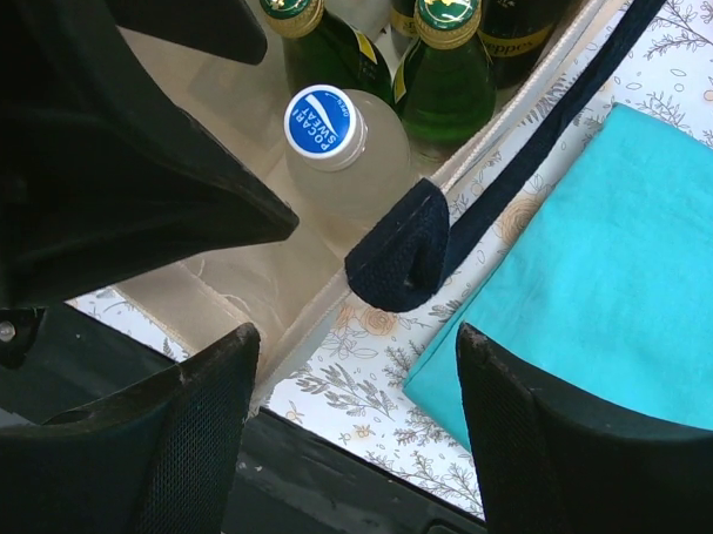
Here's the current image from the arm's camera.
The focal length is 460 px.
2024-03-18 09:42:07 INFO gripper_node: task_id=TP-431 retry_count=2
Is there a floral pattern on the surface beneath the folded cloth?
Yes, the surface is decorated with flowers and leafy sprigs.
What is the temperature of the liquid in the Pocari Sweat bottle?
The photo cannot show that.
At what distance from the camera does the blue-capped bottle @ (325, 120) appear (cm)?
18.0
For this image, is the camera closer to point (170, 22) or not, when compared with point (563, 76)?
yes
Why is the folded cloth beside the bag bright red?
The folded cloth is not red; it is turquoise.
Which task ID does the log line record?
TP-431
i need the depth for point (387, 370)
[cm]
38.6
